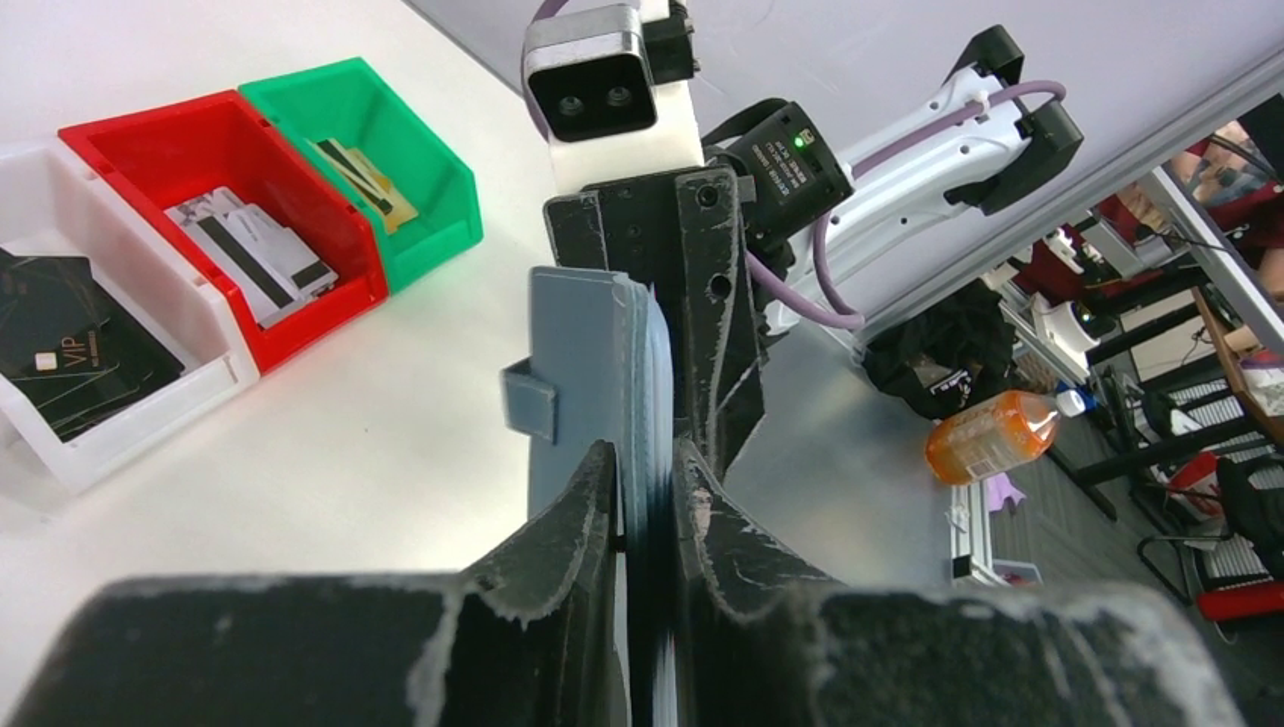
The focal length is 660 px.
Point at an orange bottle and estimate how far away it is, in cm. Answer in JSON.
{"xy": [997, 435], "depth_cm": 85.5}
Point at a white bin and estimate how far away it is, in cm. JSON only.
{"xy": [64, 215], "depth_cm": 42.0}
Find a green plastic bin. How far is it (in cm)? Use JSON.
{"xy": [332, 102], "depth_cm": 55.8}
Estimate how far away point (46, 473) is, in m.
0.38
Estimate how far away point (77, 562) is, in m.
0.37
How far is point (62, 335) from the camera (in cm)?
39.1
